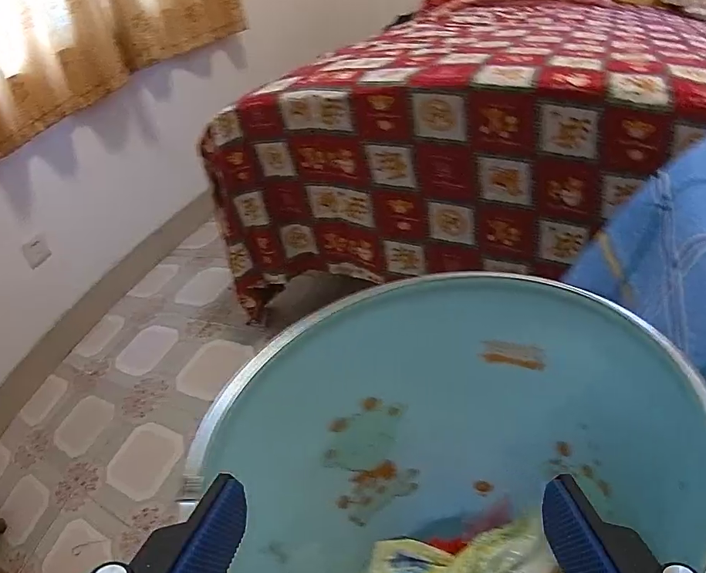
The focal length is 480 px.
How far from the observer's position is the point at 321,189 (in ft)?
3.009

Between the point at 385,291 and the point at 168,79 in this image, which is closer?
the point at 385,291

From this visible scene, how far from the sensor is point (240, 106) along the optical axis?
883 mm

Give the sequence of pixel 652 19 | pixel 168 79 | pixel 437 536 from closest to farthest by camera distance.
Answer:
pixel 437 536
pixel 652 19
pixel 168 79

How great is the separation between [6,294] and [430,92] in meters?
1.364

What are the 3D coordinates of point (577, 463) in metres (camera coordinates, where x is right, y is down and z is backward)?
(0.144, 0.111, -0.266)

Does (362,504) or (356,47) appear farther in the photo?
(356,47)

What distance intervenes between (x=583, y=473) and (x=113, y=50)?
171.3cm

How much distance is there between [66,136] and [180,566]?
5.529ft

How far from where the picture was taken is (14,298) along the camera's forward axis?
49.42 inches

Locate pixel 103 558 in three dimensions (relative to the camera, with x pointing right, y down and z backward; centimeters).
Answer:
(-54.7, 54.5, -78.5)

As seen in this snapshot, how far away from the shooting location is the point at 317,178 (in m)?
0.905

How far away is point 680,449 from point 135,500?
3.429 ft

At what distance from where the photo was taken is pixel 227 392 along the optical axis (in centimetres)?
22.2

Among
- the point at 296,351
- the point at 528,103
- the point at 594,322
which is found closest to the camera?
the point at 594,322

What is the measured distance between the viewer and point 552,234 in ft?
2.396

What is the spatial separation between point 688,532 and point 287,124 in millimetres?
863

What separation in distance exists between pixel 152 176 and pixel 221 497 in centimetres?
184.3

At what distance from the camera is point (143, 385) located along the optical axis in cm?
119.6

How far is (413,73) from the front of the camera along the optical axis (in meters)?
0.723

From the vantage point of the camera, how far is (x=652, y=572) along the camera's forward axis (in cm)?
6.0

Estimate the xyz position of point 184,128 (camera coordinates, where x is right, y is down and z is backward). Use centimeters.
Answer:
(-69.3, -66.7, -180.8)

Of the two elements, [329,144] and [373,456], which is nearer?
[373,456]
